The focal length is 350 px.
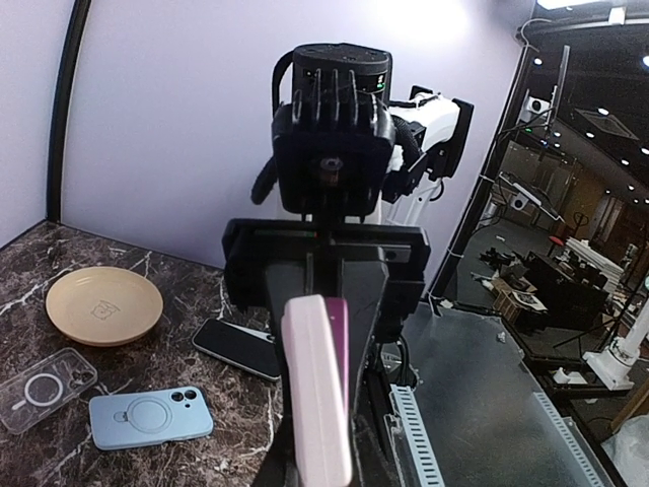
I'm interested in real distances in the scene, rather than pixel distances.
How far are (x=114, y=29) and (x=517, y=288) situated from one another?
357.5cm

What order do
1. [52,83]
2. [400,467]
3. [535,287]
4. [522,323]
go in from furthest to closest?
1. [535,287]
2. [522,323]
3. [52,83]
4. [400,467]

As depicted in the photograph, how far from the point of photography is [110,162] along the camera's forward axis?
70.1 centimetres

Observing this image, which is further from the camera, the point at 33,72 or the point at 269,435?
the point at 33,72

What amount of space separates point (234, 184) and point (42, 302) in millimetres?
461

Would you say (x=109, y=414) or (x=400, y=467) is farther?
(x=400, y=467)

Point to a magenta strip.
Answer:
(338, 345)

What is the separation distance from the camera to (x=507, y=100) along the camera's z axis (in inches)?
26.53

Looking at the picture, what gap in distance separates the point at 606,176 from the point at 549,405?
5.38m

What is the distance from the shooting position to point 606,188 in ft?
13.21

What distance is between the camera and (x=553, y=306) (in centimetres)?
289.1

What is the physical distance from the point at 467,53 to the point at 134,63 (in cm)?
72.9

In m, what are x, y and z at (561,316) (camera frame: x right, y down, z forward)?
(2.533, 0.732, 2.935)

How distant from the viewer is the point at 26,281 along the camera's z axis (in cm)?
46.9

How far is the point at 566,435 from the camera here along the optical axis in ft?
1.66

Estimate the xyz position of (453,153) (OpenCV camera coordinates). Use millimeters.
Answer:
(198, -132, 465)

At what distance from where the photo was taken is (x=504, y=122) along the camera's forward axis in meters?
0.69

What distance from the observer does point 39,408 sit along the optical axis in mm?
295

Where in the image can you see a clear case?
[43, 386]
